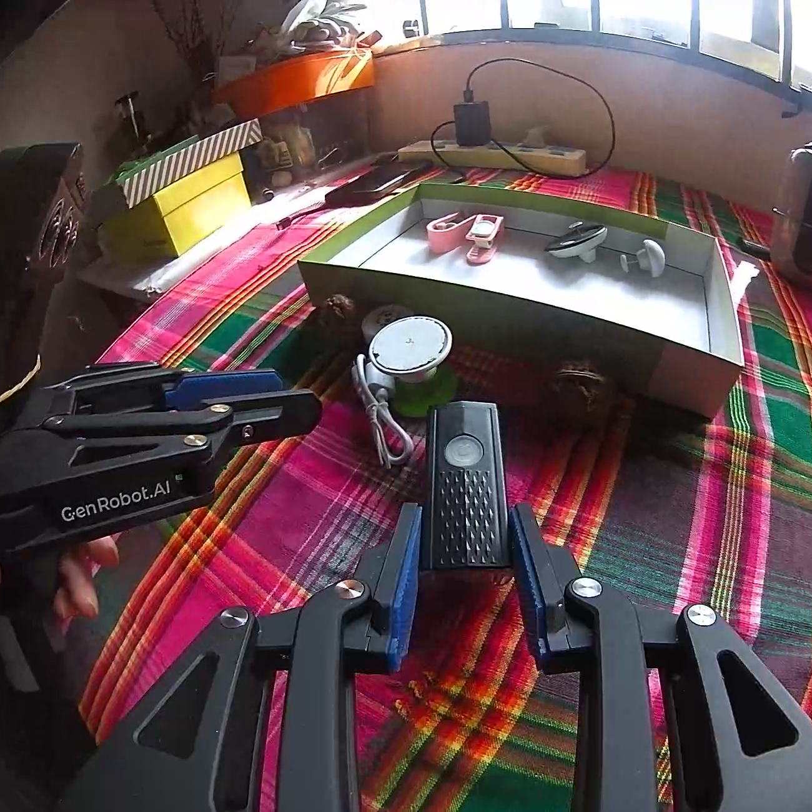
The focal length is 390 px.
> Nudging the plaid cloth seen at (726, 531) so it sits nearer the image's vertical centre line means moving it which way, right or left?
left
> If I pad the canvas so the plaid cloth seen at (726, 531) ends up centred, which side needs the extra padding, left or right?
right
